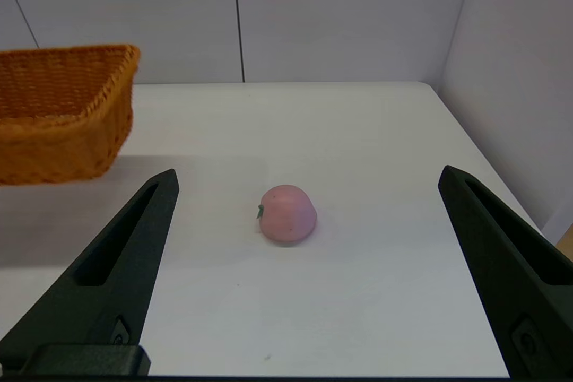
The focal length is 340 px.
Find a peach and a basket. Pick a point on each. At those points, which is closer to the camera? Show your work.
Peach: pixel (286, 214), depth: about 33.9 cm
Basket: pixel (31, 116), depth: about 45.1 cm
Comparison: 33.9 < 45.1
Answer: peach
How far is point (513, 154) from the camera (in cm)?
46.5
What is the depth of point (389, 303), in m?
0.31
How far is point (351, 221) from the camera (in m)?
0.39
